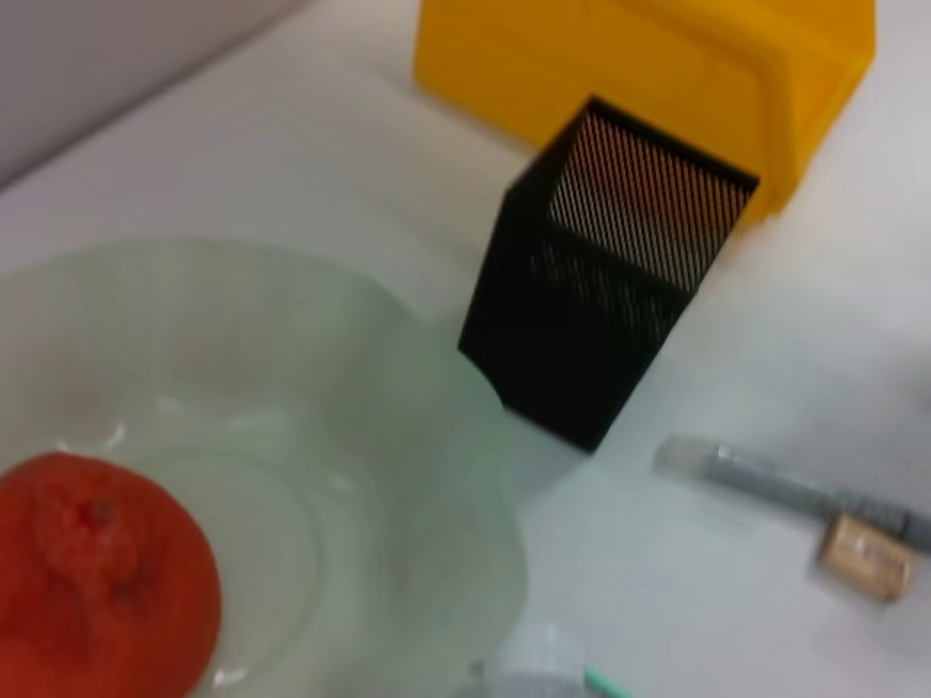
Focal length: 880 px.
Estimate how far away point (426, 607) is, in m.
0.292
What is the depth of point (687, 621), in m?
0.333
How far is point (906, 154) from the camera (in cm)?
53.7
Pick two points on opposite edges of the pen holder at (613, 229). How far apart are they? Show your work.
Physical size ~ 6.9 cm
Opposite edges: (499, 212), (676, 319)
Apparent size = sqrt((676 - 499)**2 + (319 - 212)**2) = 207 px
